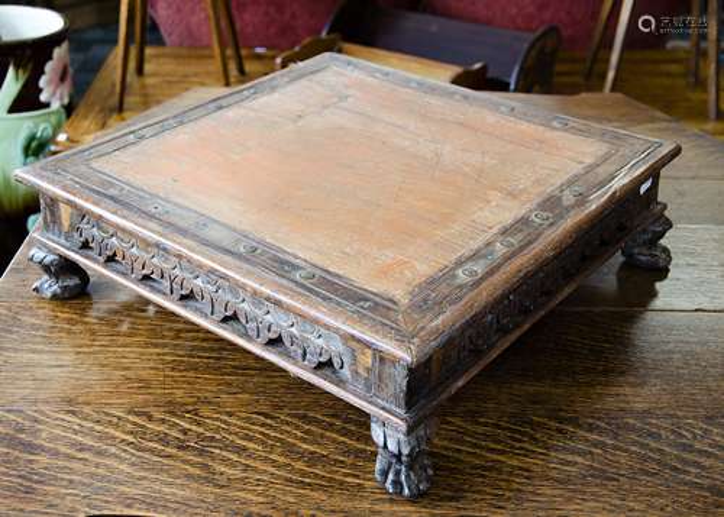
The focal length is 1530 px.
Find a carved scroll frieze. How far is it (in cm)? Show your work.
Pixel: (212, 296)
Opposite edges: (76, 226), (345, 362)
Apparent size = √((345 - 76)² + (362 - 226)²) = 301 px
Physical size ≈ 27.4 cm
Depth = focal length · physical size / apparent size = 1530 · 27.4 / 301 = 139.3 cm
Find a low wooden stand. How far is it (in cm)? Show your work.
Pixel: (354, 229)
Opposite edges: (47, 223), (661, 235)
Apparent size = √((661 - 47)² + (235 - 223)²) = 614 px
Physical size ≈ 57.3 cm
Depth = focal length · physical size / apparent size = 1530 · 57.3 / 614 = 142.8 cm
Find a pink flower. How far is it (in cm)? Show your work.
Pixel: (57, 77)
Opposite edges: (52, 106), (64, 42)
Apparent size = √((64 - 52)² + (106 - 42)²) = 65 px
Physical size ≈ 8.1 cm
Depth = focal length · physical size / apparent size = 1530 · 8.1 / 65 = 190.7 cm
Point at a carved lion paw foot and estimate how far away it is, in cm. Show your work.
Pixel: (403, 458)
Opposite edges: (398, 429), (411, 498)
Apparent size = √((411 - 398)² + (498 - 429)²) = 70 px
Physical size ≈ 6.1 cm
Depth = focal length · physical size / apparent size = 1530 · 6.1 / 70 = 133.3 cm
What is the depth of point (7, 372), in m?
1.46
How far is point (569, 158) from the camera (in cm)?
150.8
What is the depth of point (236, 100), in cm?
163.8
